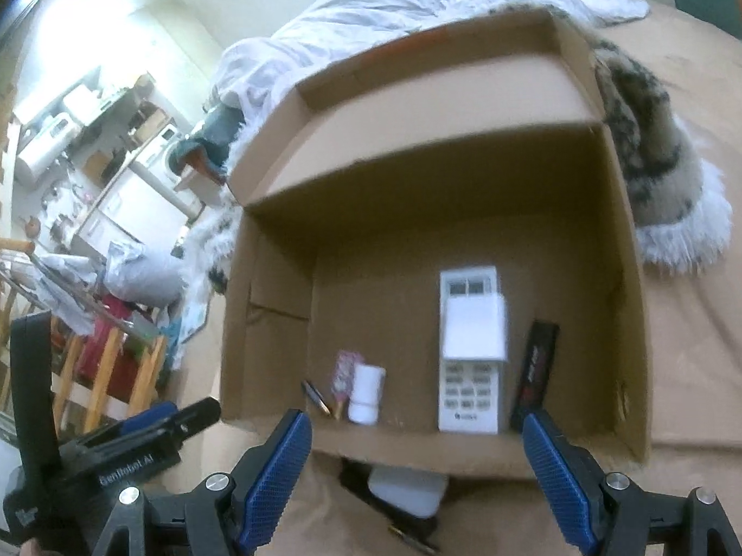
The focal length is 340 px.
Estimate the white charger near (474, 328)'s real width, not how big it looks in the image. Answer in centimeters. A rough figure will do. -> Close to 4 centimeters.
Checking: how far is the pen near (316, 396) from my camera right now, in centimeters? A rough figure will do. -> The camera is 30 centimeters from the pen near (316, 396).
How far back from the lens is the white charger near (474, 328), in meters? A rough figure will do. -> I'd estimate 0.21 meters.
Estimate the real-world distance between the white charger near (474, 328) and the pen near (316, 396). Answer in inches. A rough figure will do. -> I get 7 inches.
